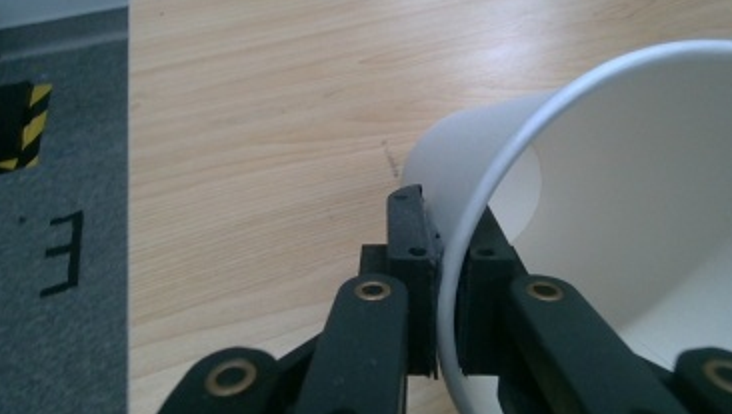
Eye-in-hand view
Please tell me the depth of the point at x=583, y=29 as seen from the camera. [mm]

Its depth is about 325 mm.

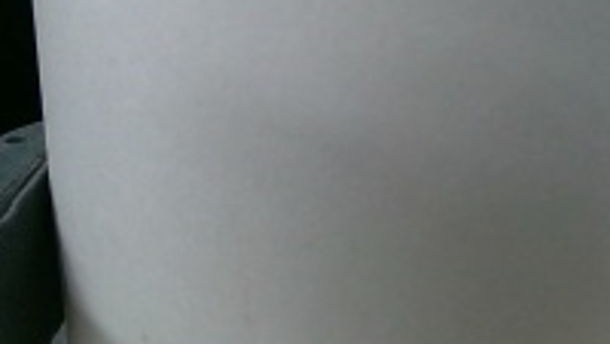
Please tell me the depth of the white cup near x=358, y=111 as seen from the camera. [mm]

Its depth is about 55 mm.

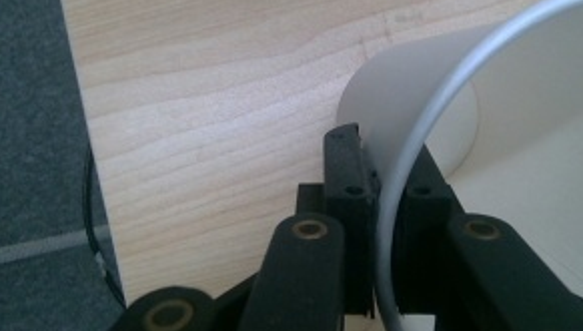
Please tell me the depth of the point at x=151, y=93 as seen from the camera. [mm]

Its depth is about 200 mm.

